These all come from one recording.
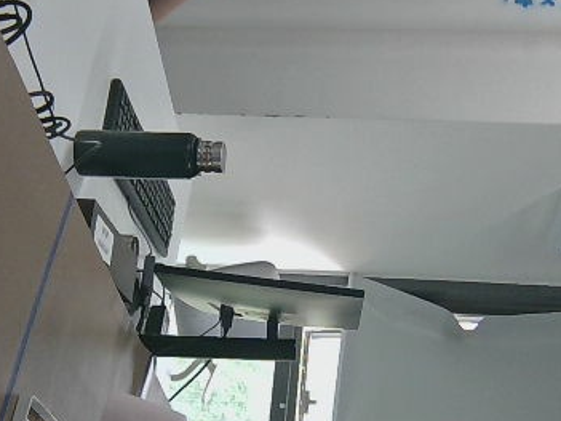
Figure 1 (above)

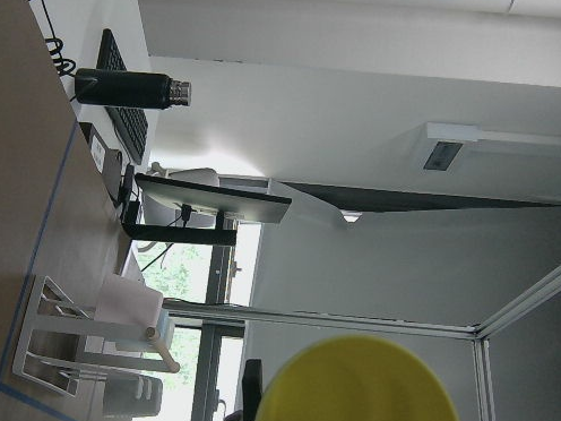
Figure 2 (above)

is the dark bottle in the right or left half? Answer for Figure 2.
Left.
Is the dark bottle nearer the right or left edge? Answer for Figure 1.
Left.
